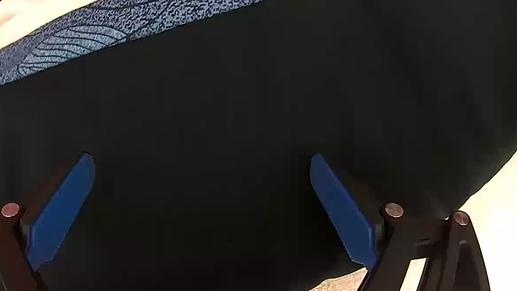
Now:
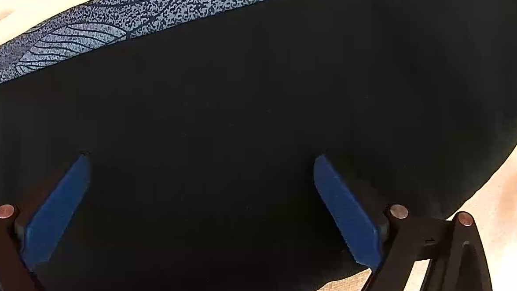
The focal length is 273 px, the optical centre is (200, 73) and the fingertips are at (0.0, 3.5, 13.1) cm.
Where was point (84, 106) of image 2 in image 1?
[82, 103]
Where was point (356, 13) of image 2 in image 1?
[347, 15]
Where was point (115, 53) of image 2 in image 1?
[115, 55]
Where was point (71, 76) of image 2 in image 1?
[72, 78]
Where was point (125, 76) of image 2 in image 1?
[121, 76]
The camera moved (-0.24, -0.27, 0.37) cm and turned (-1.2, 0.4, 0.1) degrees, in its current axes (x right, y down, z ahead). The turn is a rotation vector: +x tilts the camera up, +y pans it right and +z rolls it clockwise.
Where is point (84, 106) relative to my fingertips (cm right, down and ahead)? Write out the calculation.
Same point in image 1: (82, 103)
Lens distortion: small
With the camera's turn undone = (82, 103) rotated by (1.2, -0.4, -0.1) degrees = (80, 98)
Disparity in y = 98 - 106 = -8 px, too small to triangulate
Depth by eye ≈ 14.9 cm
Right of the camera ≈ -6.8 cm
Down from the camera ≈ 1.9 cm
Offset = (right, down, depth) - fingertips = (-6.8, 1.9, 14.9) - (0.0, 3.5, 13.1) = (-6.8, -1.6, 1.8) cm
Would the fingertips close on that exact spot? no
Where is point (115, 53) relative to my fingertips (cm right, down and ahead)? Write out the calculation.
Same point in image 1: (115, 55)
Lens distortion: small
With the camera's turn undone = (115, 55) rotated by (1.2, -0.4, -0.1) degrees = (113, 49)
Disparity in y = 49 - 53 = -4 px, too small to triangulate
Depth by eye ≈ 15.8 cm
Right of the camera ≈ -5.1 cm
Down from the camera ≈ -1.2 cm
Offset = (right, down, depth) - fingertips = (-5.1, -1.2, 15.8) - (0.0, 3.5, 13.1) = (-5.1, -4.7, 2.7) cm
Would the fingertips close on that exact spot? no
